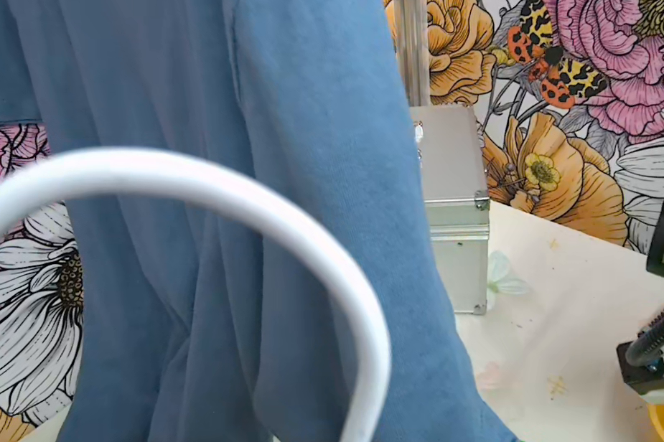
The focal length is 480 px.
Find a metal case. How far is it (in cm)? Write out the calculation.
Pixel: (446, 125)
Edges: (441, 106), (475, 313)
Size in the image = √((475 - 441)² + (313 - 106)²) = 210 px
True size ≈ 28.1 cm
Depth = focal length × true size / size in the image = 480 × 28.1 / 210 = 64.2 cm
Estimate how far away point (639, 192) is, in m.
0.677
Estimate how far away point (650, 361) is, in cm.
36.2
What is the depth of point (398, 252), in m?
0.158
